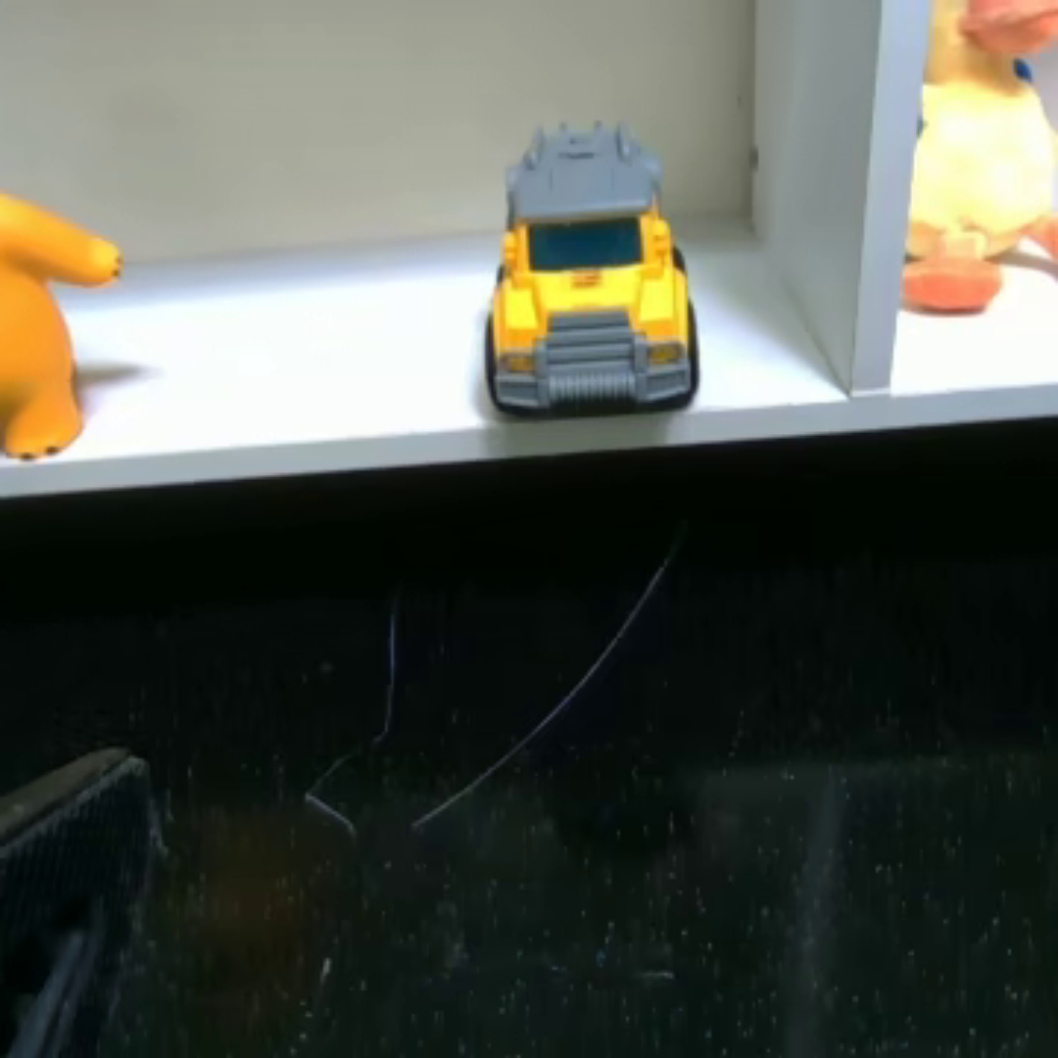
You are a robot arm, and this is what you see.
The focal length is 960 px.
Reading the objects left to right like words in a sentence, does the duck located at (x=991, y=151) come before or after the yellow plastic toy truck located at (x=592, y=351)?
After
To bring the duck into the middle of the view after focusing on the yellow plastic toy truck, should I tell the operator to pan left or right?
Right
